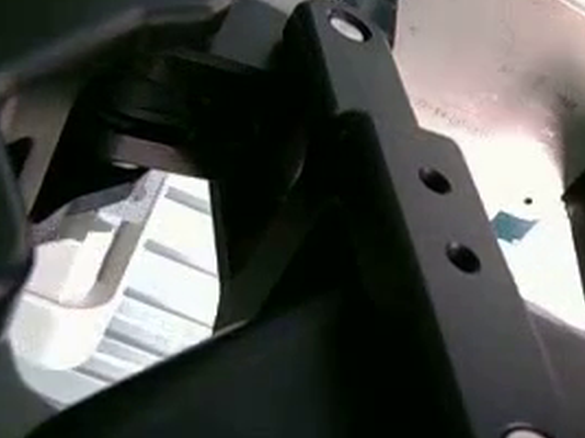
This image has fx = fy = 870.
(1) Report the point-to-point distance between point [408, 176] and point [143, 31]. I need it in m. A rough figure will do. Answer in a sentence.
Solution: The actual distance between point [408, 176] and point [143, 31] is close to 0.04m.
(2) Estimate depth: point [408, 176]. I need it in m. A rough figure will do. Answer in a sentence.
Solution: Point [408, 176] sits 0.09m from the camera.
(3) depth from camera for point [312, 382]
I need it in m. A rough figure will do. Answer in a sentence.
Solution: The depth of point [312, 382] is 0.08m.
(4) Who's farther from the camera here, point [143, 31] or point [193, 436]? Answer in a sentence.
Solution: In this photo, of point [143, 31] and point [193, 436], the more distant one is point [143, 31].
